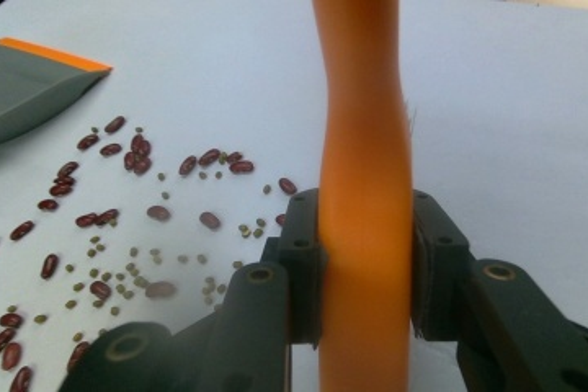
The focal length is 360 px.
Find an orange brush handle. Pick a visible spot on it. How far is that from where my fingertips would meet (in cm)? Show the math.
Where the fingertips would meet: pixel (353, 222), depth ≈ 11.2 cm
Orange brush handle: pixel (366, 198), depth ≈ 8.2 cm
Forward = object depth - fingertip depth = 8.2 - 11.2 = -3.0 cm
Right of the fingertips ≈ 0.1 cm
Down from the fingertips ≈ -0.8 cm
Distance = sqrt(forward^2 + right^2 + down^2) = sqrt((-3.0)^2 + 0.1^2 + (-0.8)^2) = 3.1 cm
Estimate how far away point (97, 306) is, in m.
0.206
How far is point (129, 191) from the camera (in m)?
0.247
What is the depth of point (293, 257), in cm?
7.7
